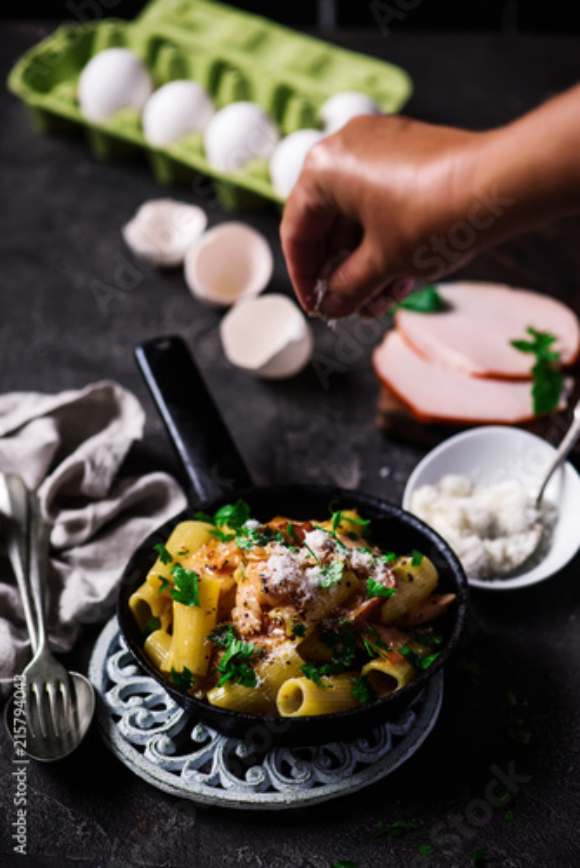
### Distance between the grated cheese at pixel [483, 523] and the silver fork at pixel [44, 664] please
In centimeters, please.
22.6 cm.

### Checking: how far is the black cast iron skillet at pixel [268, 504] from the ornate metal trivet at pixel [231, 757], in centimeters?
12.0 cm.

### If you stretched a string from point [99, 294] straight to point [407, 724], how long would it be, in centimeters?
36.0 cm.

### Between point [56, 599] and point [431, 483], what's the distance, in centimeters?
20.1 cm.

